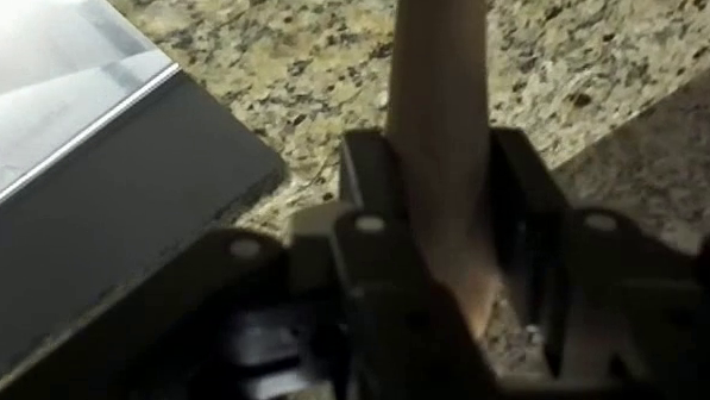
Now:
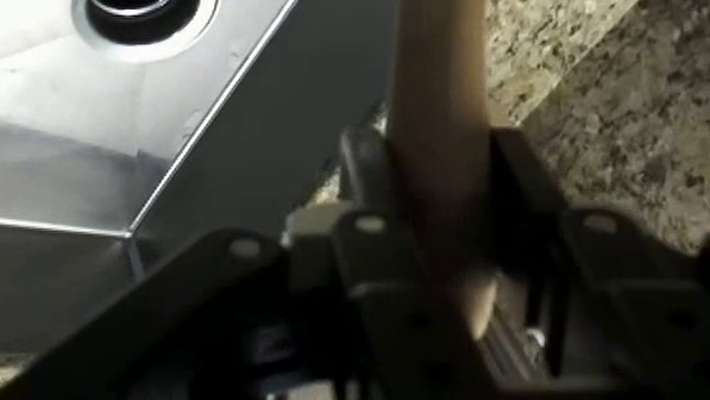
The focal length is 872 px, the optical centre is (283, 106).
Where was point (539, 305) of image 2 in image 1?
on the gripper
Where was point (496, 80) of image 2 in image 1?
hidden
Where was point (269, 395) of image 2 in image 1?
on the gripper
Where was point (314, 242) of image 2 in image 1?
on the gripper
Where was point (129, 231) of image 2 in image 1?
out of view
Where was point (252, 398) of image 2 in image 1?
on the gripper
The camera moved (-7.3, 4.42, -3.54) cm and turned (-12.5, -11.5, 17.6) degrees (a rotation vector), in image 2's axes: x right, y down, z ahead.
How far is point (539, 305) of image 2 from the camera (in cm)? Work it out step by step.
In image 1: it moves with the camera, so can't triangulate
Depth ≈ 13.8 cm
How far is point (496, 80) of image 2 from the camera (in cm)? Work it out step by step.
In image 1: hidden, so can't triangulate
Depth ≈ 62.4 cm
